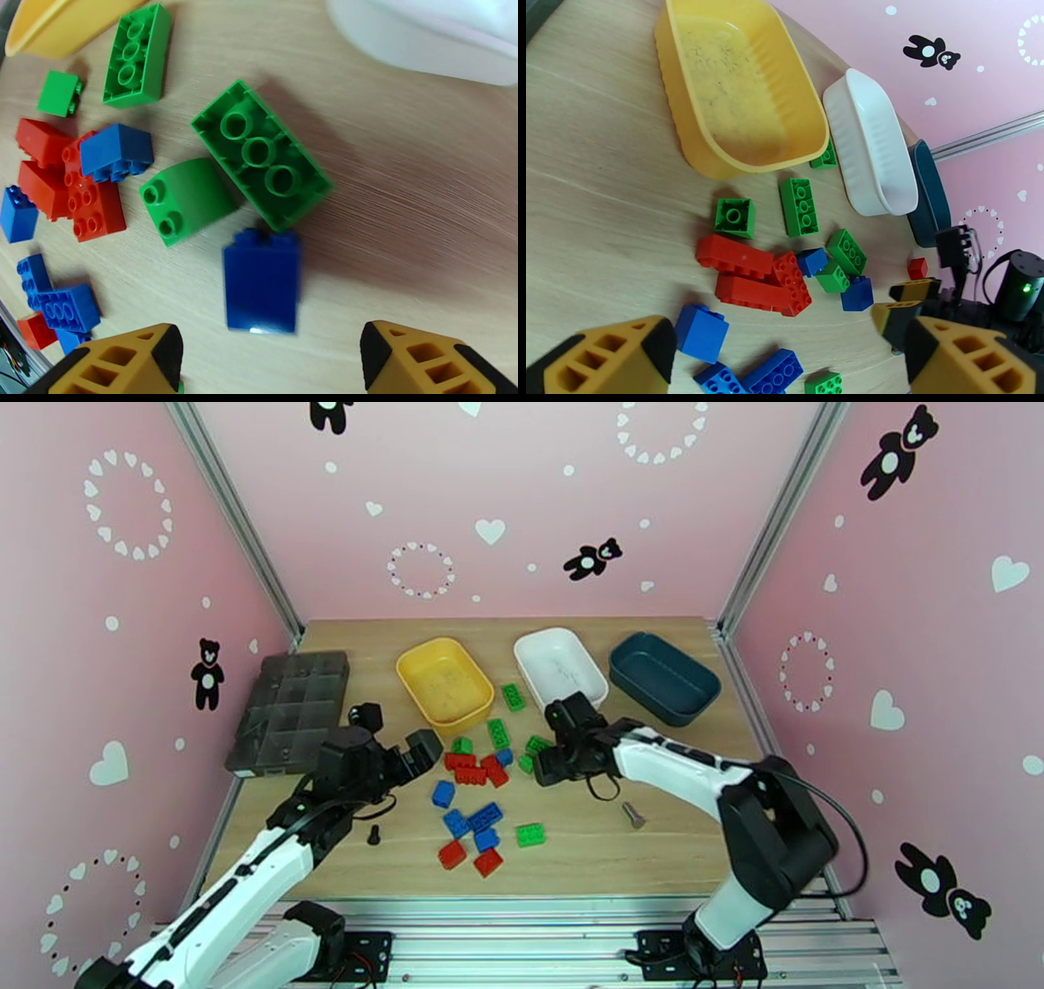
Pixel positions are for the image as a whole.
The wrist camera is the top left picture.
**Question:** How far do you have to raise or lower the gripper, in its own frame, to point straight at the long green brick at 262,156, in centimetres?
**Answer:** up 4.9 cm

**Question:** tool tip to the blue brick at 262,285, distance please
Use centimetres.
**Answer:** 2.4 cm

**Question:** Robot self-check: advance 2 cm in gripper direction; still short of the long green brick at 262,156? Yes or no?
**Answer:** yes

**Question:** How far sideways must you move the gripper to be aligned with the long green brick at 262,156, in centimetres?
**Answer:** left 0.4 cm

